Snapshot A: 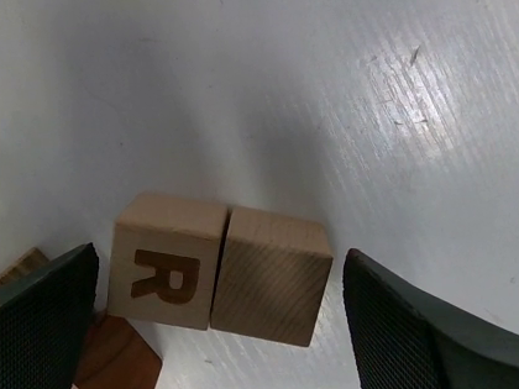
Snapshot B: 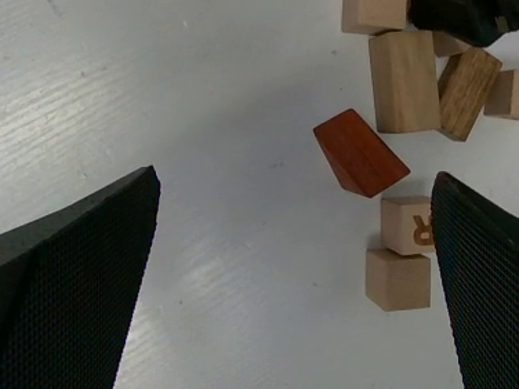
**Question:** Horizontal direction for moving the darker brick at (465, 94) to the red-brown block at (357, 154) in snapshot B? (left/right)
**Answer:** left

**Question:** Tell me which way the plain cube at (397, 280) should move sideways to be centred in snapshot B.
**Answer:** left

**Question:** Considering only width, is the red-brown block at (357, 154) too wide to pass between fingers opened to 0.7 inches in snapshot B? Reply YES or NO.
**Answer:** YES.

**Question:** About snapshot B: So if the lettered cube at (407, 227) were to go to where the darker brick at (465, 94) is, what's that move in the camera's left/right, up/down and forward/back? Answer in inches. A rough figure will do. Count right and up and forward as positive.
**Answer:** (+2, +3, +1)

